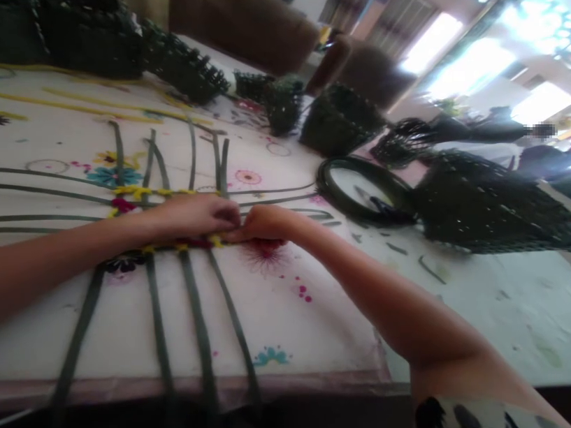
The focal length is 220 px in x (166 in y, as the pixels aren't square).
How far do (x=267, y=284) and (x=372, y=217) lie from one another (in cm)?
30.7

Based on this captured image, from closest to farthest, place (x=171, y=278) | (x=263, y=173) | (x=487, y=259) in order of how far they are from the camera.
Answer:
(x=171, y=278), (x=263, y=173), (x=487, y=259)

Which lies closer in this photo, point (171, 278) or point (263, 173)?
point (171, 278)

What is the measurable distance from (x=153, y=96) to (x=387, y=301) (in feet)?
2.26

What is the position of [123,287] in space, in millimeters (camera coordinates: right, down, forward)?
(-168, 100, 227)

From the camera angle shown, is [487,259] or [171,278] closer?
[171,278]

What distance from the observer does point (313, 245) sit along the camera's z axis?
0.787 ft

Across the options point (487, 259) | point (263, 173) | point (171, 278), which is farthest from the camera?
point (487, 259)

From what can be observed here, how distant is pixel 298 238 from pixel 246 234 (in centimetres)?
8.3

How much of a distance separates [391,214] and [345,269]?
331 mm

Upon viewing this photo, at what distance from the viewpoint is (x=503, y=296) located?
0.46 meters

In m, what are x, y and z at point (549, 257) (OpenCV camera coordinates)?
(0.917, 0.199, 0.742)

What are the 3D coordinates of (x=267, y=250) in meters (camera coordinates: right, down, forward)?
(-0.025, 0.070, 0.310)

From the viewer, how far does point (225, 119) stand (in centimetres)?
56.2

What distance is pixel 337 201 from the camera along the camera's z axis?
0.46 metres

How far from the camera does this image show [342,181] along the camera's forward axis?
21.91 inches

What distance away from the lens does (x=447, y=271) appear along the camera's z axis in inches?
17.73

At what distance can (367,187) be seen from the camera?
0.57m

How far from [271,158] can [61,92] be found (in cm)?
40.9

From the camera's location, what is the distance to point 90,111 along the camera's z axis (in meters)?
0.39

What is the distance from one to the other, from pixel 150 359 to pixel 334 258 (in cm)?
20.6

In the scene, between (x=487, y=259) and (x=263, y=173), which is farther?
(x=487, y=259)

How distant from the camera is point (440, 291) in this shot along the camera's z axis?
40.2cm
